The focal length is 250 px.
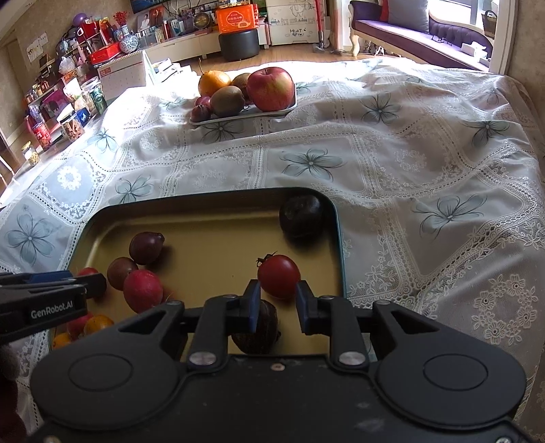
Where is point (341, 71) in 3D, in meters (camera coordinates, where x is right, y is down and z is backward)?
(0.174, -0.429, -0.609)

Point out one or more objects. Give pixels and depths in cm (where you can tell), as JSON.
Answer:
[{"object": "red cherry tomato", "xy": [279, 276], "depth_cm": 19.6}, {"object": "dark fruit", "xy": [257, 336]}]

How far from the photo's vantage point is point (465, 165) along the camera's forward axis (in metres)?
0.246

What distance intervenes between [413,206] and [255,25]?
2.589 m

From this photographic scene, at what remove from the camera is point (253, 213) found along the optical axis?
267 mm

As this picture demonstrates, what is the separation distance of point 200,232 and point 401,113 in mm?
340

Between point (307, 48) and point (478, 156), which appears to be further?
point (307, 48)

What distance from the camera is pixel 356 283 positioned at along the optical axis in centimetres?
20.5

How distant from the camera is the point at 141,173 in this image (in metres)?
0.359

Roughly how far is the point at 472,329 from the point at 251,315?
0.126 meters

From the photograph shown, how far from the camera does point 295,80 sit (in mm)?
475

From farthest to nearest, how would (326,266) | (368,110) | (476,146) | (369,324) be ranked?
(368,110) → (476,146) → (326,266) → (369,324)

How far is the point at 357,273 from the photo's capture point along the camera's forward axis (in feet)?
0.693

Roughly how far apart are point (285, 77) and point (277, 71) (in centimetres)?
1.6

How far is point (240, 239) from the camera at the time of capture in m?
0.256

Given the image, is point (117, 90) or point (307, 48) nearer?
point (117, 90)

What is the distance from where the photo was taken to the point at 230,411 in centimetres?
4.0

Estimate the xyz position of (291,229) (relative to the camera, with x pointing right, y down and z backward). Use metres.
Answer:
(0.011, 0.005, -0.231)
